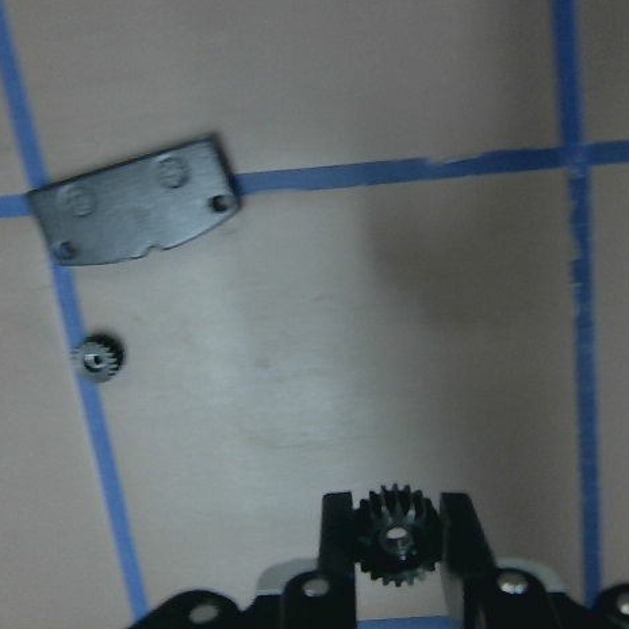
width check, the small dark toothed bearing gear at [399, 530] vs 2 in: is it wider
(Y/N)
N.
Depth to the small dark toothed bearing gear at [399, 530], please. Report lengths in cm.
About 14.1 cm.
